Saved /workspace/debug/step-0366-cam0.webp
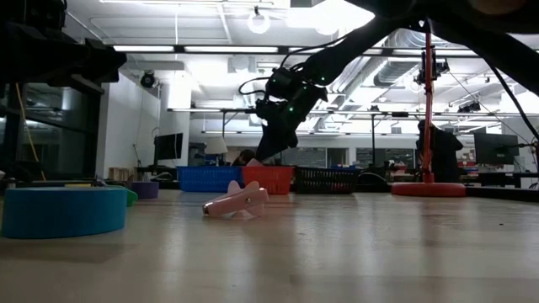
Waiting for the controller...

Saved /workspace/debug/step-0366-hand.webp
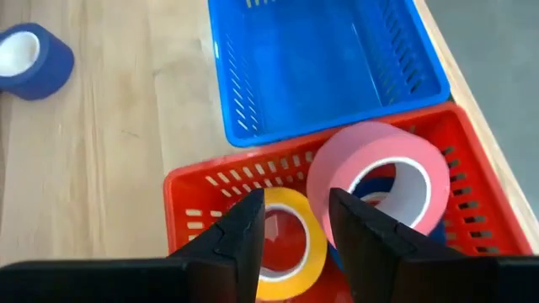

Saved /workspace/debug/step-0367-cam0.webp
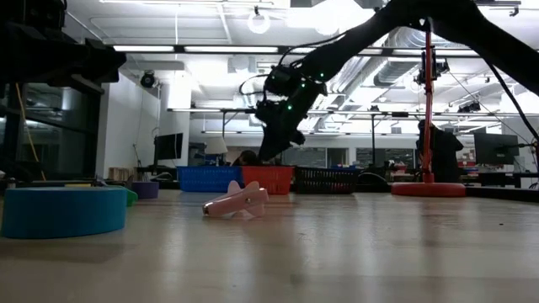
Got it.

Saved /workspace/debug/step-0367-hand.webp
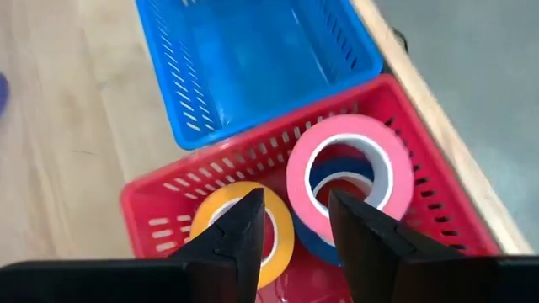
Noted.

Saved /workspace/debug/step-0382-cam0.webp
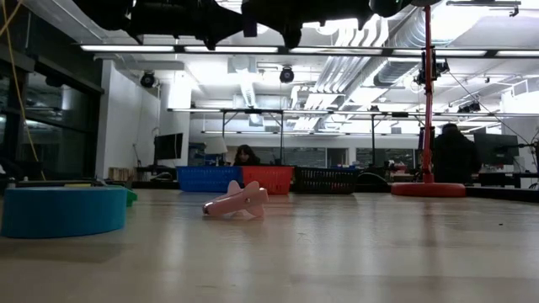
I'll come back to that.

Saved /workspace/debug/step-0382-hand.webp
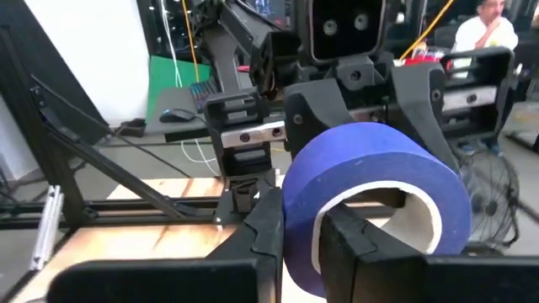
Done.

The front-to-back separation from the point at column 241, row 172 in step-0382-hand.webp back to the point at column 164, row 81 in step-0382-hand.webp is 3.19 meters.
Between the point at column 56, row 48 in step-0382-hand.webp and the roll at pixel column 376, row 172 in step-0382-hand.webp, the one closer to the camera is the roll at pixel column 376, row 172 in step-0382-hand.webp.
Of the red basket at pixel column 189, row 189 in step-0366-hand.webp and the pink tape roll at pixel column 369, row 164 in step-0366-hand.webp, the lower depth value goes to the pink tape roll.
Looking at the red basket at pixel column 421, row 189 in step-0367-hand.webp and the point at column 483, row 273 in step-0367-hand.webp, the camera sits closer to the point at column 483, row 273 in step-0367-hand.webp.
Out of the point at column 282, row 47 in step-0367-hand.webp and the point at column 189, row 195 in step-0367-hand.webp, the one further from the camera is the point at column 282, row 47 in step-0367-hand.webp.
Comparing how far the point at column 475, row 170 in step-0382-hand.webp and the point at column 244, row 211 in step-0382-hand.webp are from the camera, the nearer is the point at column 244, row 211 in step-0382-hand.webp.
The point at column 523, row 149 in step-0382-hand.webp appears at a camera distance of 2.71 meters.
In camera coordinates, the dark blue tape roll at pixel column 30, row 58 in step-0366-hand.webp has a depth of 0.23 meters.
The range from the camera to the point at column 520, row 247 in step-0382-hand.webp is 1.58 meters.
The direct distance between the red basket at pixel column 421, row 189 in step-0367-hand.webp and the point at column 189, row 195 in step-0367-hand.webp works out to 0.13 meters.
